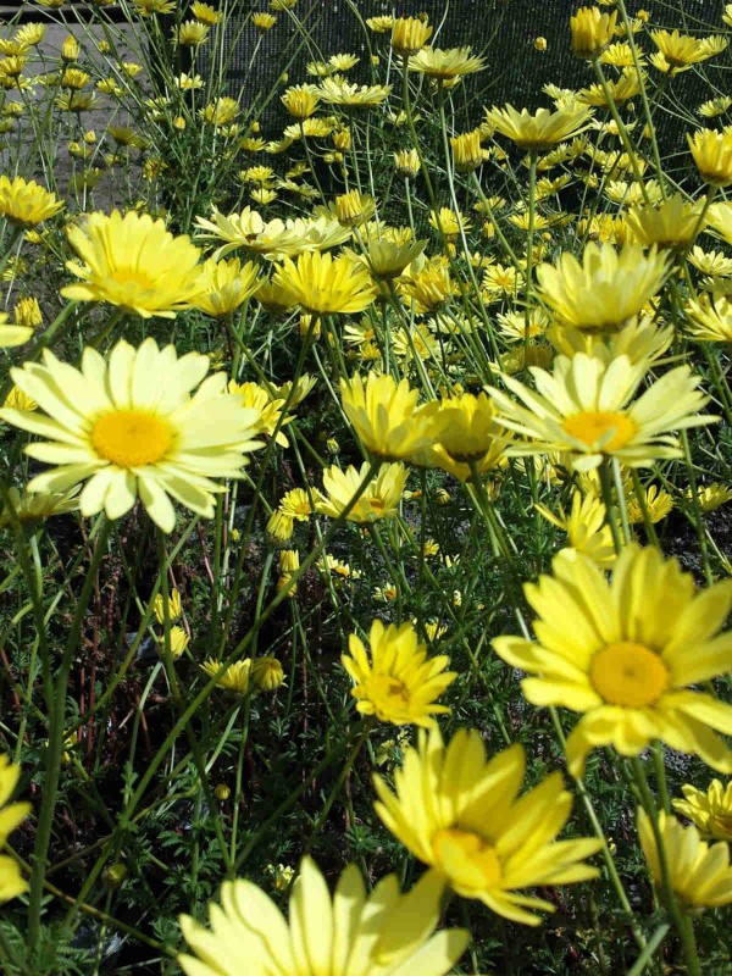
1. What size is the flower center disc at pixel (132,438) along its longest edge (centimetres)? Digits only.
1.7
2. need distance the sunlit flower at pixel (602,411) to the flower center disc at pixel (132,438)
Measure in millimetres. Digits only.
102
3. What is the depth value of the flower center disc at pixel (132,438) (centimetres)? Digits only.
30.7
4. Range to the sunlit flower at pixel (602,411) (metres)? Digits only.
0.309
